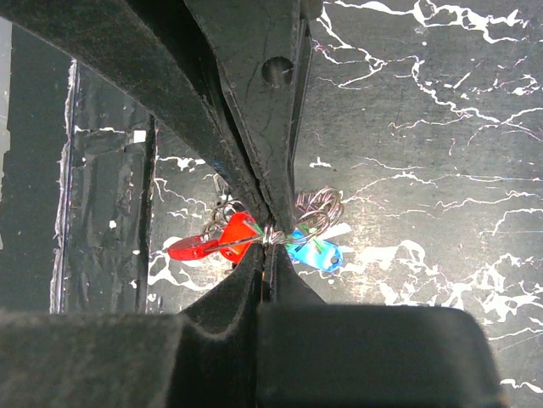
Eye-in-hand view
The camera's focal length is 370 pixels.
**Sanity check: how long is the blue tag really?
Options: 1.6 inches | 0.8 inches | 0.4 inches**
1.6 inches

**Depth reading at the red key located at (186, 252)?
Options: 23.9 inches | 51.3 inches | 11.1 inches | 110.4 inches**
11.1 inches

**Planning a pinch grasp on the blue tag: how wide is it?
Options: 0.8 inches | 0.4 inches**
0.8 inches

